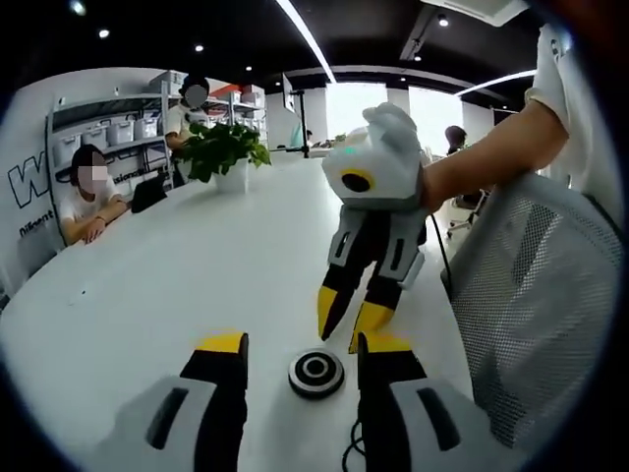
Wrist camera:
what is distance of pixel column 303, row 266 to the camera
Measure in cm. 29.4
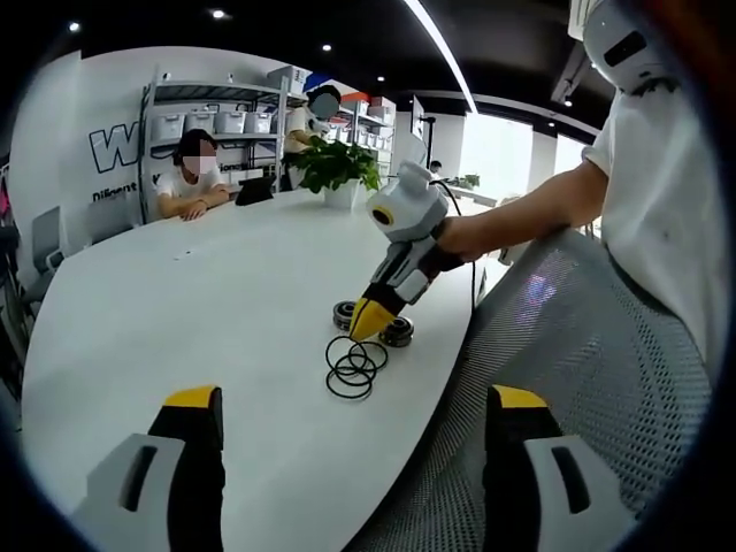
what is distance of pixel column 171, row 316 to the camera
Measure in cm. 27.1
